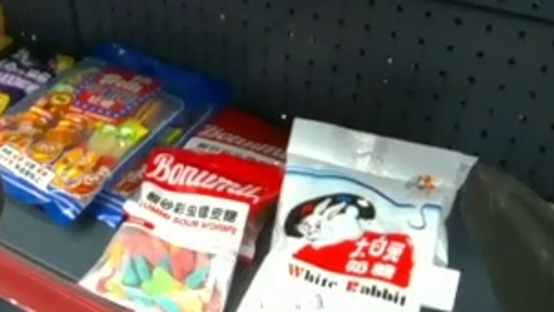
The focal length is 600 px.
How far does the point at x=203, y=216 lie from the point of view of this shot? 47.9 cm.
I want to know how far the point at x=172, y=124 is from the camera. 60.4 cm.
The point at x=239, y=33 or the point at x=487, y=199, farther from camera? The point at x=239, y=33.
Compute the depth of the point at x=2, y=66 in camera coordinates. 69.4 cm.
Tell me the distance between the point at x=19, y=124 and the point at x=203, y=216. 23.3 cm.
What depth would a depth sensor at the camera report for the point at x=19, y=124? 57.4 cm.
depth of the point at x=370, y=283 44.6 cm.
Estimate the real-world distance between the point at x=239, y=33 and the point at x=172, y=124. 11.7 cm.
